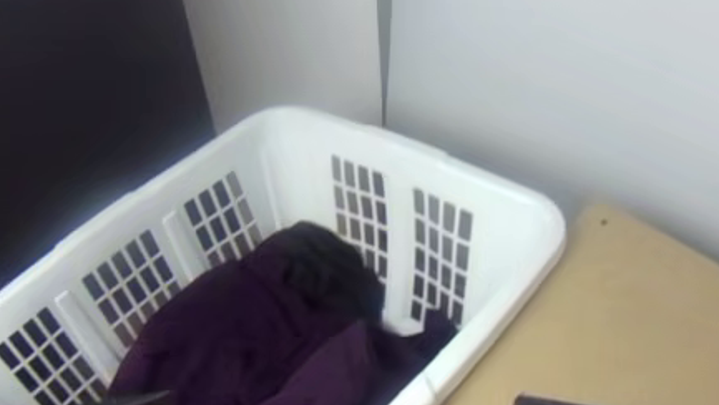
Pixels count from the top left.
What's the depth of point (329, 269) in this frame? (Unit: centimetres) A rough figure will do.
Approx. 70 cm
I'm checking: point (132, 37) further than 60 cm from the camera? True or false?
True
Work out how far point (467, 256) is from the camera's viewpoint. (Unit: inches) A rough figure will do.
Approx. 23 in
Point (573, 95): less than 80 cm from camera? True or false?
True
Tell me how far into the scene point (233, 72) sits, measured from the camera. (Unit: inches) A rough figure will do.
Approx. 46 in
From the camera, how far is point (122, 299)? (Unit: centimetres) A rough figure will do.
Approx. 61 cm
